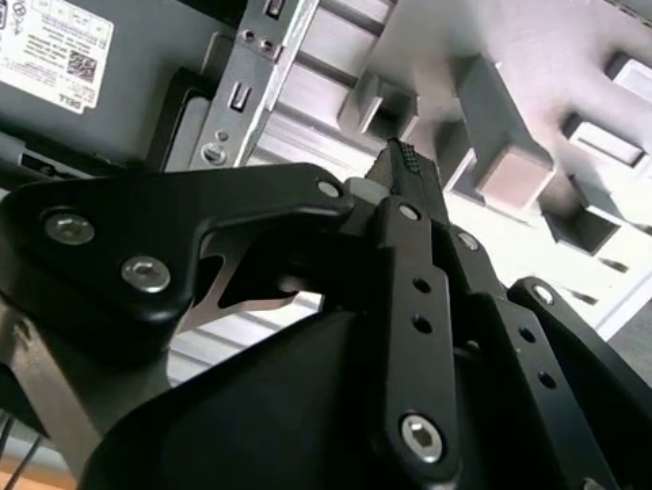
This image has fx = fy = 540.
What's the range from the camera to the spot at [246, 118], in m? 0.201 m
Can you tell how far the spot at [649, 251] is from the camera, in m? 0.417 m
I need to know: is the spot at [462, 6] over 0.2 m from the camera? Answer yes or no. yes
